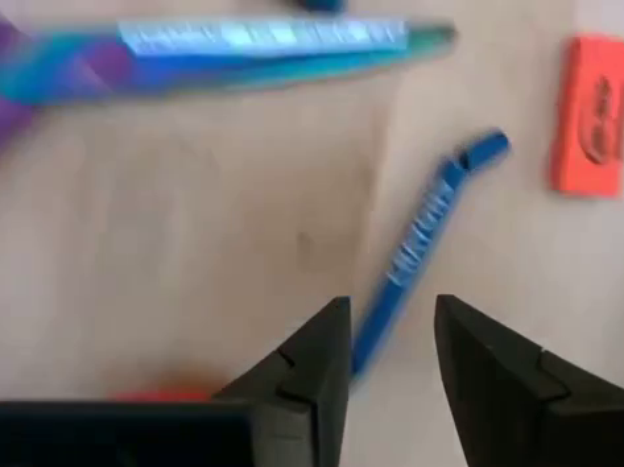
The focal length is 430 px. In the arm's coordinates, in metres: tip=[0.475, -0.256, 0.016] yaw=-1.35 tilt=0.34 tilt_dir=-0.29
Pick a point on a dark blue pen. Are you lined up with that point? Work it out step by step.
Dark blue pen: pixel (421, 238)
Going straight down, the gripper lands at: (376, 299)
Gap right in the picture ≈ 0.013 m
Gap up in the picture ≈ 0.018 m
Picture right, in the arm's axes = (cos(yaw), sin(yaw)) = (cos(-1.35), sin(-1.35)) = (0.219, -0.976)
Picture up, in the arm's axes = (-sin(yaw), cos(yaw)) = (0.976, 0.219)
Move = gap right * picture right + gap up * picture up = 0.013 * (0.219, -0.976) + 0.018 * (0.976, 0.219) = (0.020, -0.009) m
Target = tip + move = (0.475, -0.256) + (0.020, -0.009) = (0.495, -0.265) m
Length of the move = sqrt(0.020^2 + (-0.009)^2) = 0.022 m
Lined up (within 0.02 m)? 0.022 >= 0.02, so no
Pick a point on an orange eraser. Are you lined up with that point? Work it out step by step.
Orange eraser: pixel (596, 118)
Going straight down, the gripper lands at: (376, 299)
Gap right in the picture ≈ 0.065 m
Gap up in the picture ≈ 0.054 m
Picture right, in the arm's axes = (cos(yaw), sin(yaw)) = (cos(-1.35), sin(-1.35)) = (0.219, -0.976)
Picture up, in the arm's axes = (-sin(yaw), cos(yaw)) = (0.976, 0.219)
Move = gap right * picture right + gap up * picture up = 0.065 * (0.219, -0.976) + 0.054 * (0.976, 0.219) = (0.067, -0.052) m
Target = tip + move = (0.475, -0.256) + (0.067, -0.052) = (0.542, -0.308) m
Length of the move = sqrt(0.067^2 + (-0.052)^2) = 0.085 m
Lined up (within 0.02 m)? 0.085 >= 0.02, so no
